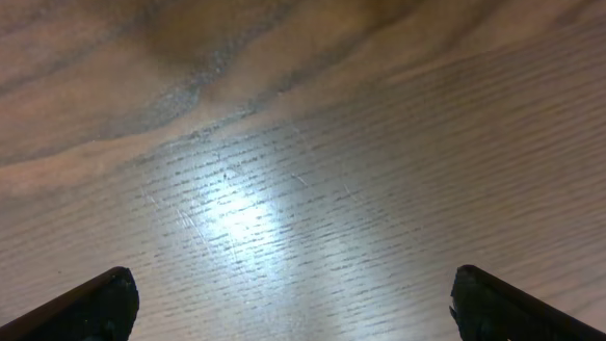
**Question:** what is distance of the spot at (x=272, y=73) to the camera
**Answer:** 0.136 metres

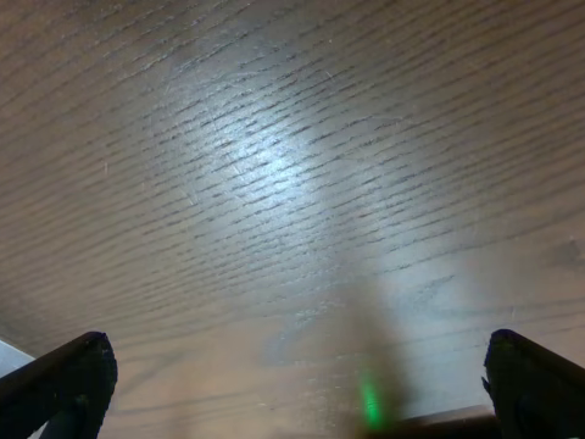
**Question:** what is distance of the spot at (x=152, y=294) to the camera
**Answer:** 0.203 metres

